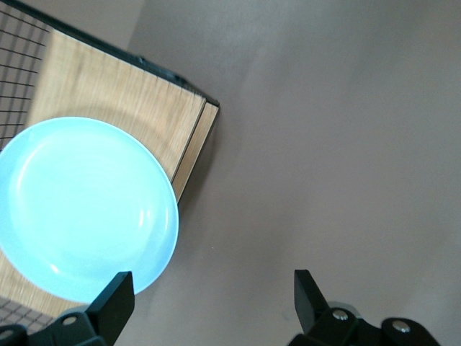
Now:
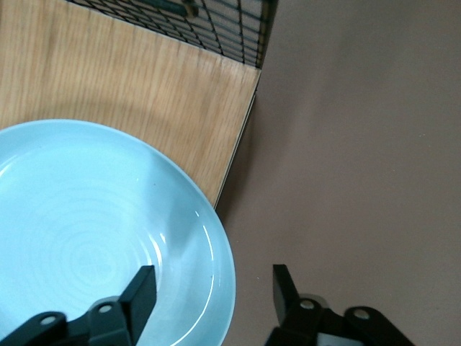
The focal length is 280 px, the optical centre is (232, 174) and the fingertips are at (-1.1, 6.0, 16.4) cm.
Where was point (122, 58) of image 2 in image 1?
[121, 83]
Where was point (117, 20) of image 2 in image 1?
[121, 61]
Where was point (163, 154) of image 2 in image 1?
[141, 143]
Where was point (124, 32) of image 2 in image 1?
[124, 68]
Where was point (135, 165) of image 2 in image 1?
[123, 148]
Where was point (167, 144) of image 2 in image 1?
[145, 137]
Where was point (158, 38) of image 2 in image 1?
[145, 74]
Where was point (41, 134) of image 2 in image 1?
[66, 124]
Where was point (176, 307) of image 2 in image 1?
[144, 244]
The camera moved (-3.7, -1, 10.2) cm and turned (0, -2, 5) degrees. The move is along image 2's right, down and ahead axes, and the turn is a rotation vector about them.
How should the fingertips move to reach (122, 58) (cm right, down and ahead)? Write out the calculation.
In image 1: (121, 83)
Lens distortion: small
Corrected for the turn = (121, 83) rotated by (0, 2, -5) degrees = (125, 94)
Shift in y = 94 - 58 = 36 px
Pixels from centre = 94 - 174 = -80 px
Depth = (focal length * move down - pixels from centre * move ahead) / shift = (280 * (-1) - (-80) * 10.2) / 36 = (-280 - (-816)) / 36 = 536 / 36 = 14.9 cm
Right of the camera = (x - centre x) * depth / focal length = (122 - 232) * 14.9 / 280 = -5.9 cm
Down from the camera = (y - centre y) * depth / focal length = (58 - 174) * 14.9 / 280 = -6.2 cm
Offset = (right, down, depth) - fingertips = (-5.9, -6.2, 14.9) - (-1.1, 6.0, 16.4) = (-4.8, -12.2, -1.5) cm
Between the fingers? no
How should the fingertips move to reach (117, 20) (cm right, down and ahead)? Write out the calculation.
In image 1: (121, 61)
Lens distortion: small
Corrected for the turn = (121, 61) rotated by (0, 2, -5) degrees = (123, 72)
Shift in y = 72 - 20 = 52 px
Pixels from centre = 72 - 174 = -102 px
Depth = (focal length * move down - pixels from centre * move ahead) / shift = (280 * (-1) - (-102) * 10.2) / 52 = (-280 - (-1040.4)) / 52 = 760.4 / 52 = 14.6 cm
Right of the camera = (x - centre x) * depth / focal length = (117 - 232) * 14.6 / 280 = -6.0 cm
Down from the camera = (y - centre y) * depth / focal length = (20 - 174) * 14.6 / 280 = -8.0 cm
Offset = (right, down, depth) - fingertips = (-6.0, -8.0, 14.6) - (-1.1, 6.0, 16.4) = (-4.9, -14.0, -1.8) cm
Between the fingers? no
